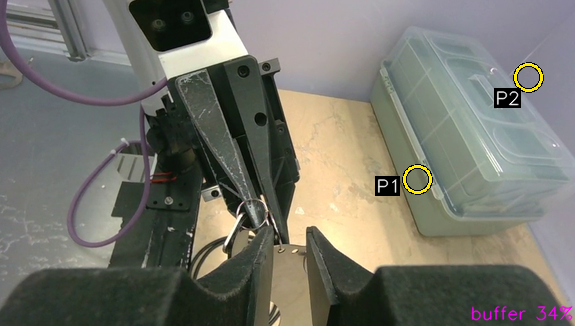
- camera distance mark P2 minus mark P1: 155 millimetres
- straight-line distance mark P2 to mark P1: 451 millimetres
